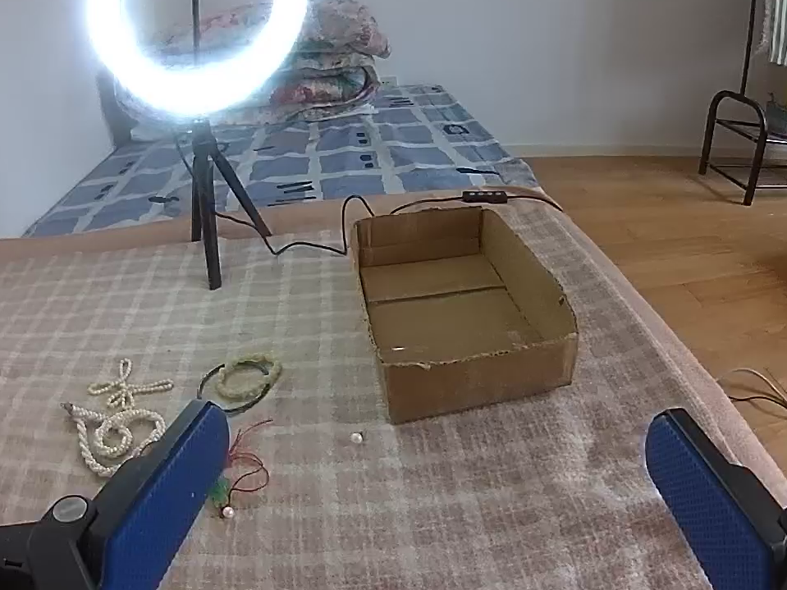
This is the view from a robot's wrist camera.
- Would you mind estimating how wide the cardboard box at (x=471, y=322) is?
- roughly 190 millimetres
